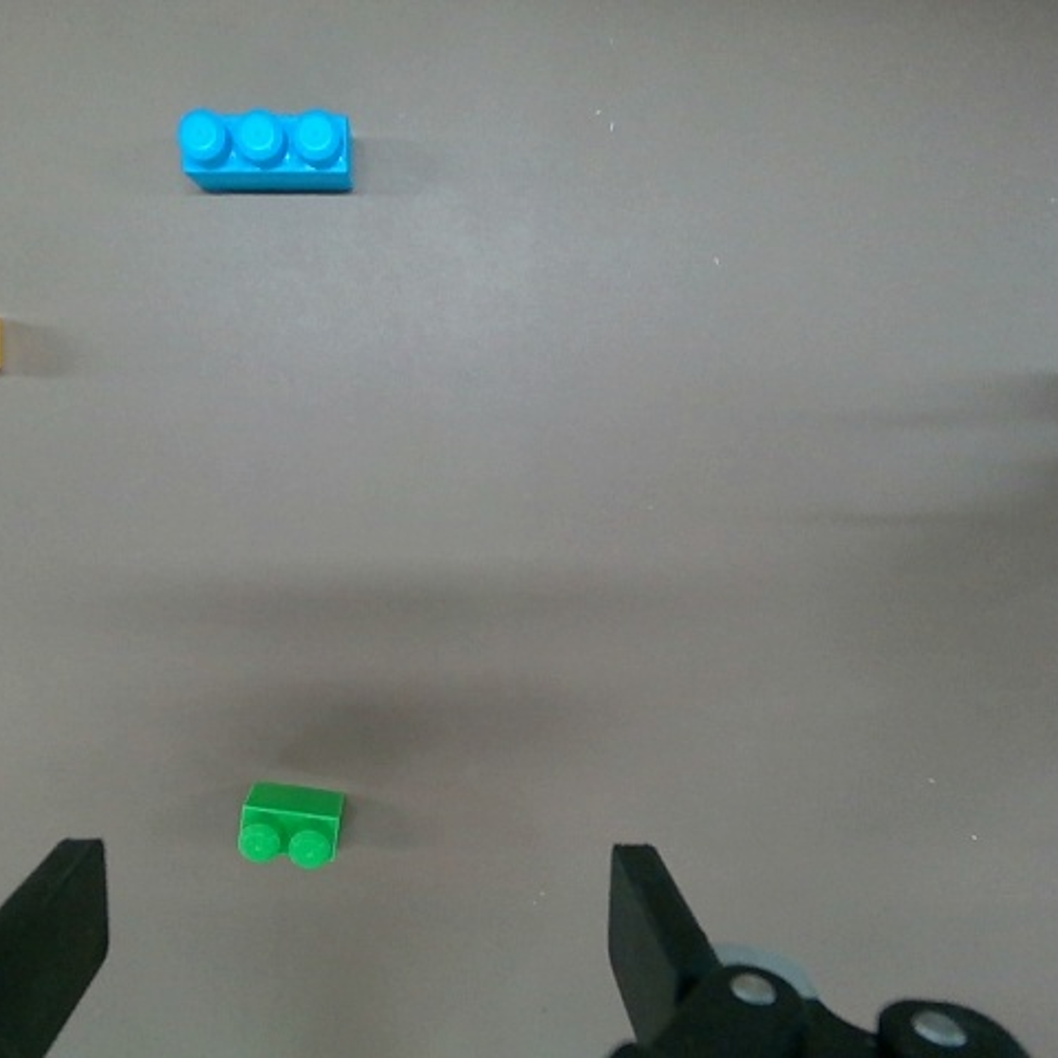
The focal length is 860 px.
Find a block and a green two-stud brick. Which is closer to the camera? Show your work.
Block: at (236, 153), depth ≈ 47.6 cm
Green two-stud brick: at (294, 821), depth ≈ 54.0 cm
Comparison: 47.6 < 54.0
Closer to the camera: block
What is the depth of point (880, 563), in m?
0.558
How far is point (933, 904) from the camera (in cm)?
59.6
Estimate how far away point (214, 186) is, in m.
0.512
